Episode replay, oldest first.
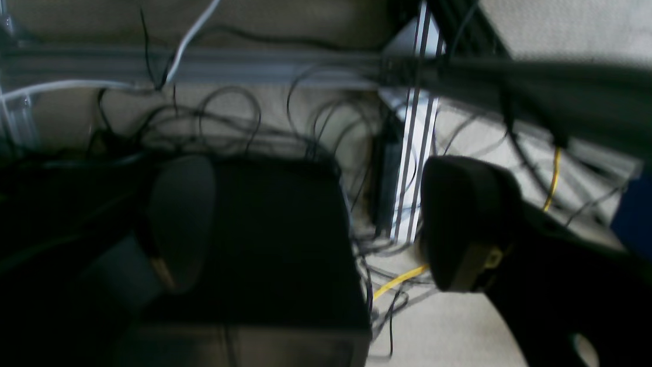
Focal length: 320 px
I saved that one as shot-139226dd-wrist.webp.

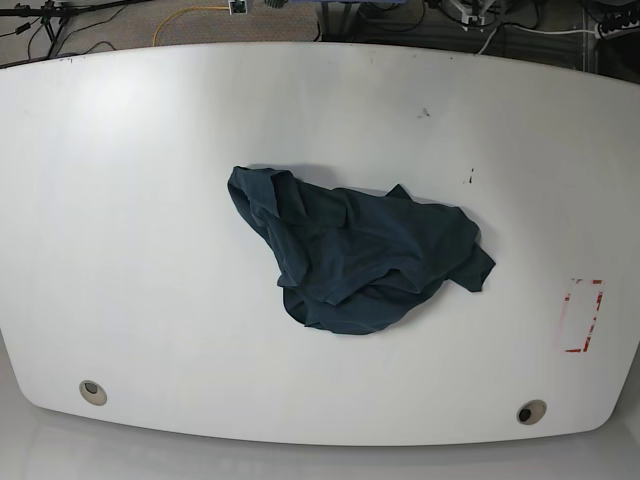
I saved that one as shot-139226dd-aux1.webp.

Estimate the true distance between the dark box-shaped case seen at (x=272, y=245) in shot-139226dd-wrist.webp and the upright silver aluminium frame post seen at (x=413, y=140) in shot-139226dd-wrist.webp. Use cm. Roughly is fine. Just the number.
41
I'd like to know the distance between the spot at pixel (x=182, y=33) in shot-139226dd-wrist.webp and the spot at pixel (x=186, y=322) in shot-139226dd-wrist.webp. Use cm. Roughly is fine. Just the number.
56
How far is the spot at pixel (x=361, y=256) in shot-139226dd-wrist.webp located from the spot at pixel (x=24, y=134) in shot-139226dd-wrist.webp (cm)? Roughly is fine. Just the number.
81
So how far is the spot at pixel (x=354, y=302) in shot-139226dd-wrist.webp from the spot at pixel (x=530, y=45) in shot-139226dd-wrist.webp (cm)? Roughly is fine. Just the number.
68
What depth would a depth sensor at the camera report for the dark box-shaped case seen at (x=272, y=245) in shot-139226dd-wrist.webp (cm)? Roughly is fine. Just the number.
38
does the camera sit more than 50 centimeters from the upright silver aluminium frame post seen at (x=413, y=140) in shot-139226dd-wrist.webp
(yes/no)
Yes.
